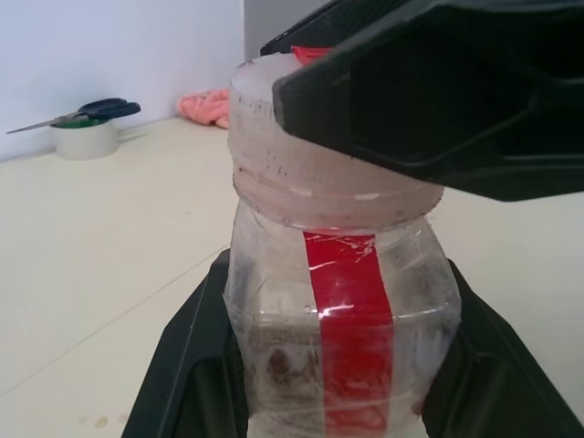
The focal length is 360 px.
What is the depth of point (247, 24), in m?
0.851
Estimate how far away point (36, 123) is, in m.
0.563
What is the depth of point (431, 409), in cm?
6.6
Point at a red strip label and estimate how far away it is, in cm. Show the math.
Position in the image: (351, 300)
Opposite edges: (322, 337), (392, 329)
Size in pixels = √((392 - 322)² + (337 - 329)²) = 70 px
Physical size ≈ 1.1 cm
Depth = focal length · physical size / size in pixels = 360 · 1.1 / 70 = 5.7 cm
